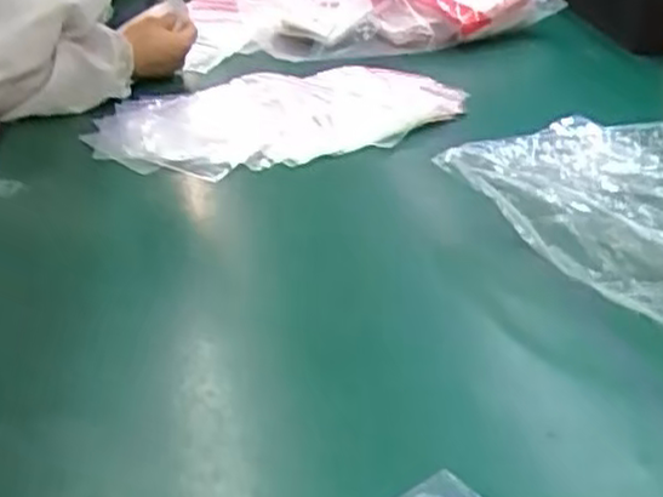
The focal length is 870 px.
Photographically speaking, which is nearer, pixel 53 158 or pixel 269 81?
pixel 53 158

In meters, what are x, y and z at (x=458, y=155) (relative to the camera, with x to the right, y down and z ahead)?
(0.108, -0.079, 0.746)

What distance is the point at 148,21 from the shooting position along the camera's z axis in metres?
1.086

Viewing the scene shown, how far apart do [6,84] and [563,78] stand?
0.722 meters

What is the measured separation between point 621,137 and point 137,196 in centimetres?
46.4

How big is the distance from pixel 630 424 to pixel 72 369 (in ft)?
1.176

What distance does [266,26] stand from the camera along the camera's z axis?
1237 millimetres

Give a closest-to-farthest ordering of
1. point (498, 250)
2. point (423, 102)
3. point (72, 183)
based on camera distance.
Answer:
point (498, 250)
point (72, 183)
point (423, 102)

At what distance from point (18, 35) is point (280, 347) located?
0.422 m

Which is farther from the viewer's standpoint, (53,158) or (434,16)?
(434,16)

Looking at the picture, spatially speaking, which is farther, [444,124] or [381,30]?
[381,30]

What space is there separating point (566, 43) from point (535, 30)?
0.067m

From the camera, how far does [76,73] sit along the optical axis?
40.08 inches

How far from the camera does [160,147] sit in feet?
3.078

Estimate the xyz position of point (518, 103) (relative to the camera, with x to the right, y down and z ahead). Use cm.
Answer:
(24.7, -19.2, 116.5)

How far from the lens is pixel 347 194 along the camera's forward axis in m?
0.831

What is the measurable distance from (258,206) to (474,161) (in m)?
0.221

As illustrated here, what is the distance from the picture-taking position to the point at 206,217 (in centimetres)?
85.5

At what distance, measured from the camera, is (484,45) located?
1195mm

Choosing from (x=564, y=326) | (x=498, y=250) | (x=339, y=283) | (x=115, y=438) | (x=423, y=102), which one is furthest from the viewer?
(x=423, y=102)

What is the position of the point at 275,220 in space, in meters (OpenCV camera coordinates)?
(-0.054, -0.028, 0.843)

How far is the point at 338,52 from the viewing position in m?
1.150

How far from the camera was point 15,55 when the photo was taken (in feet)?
2.908
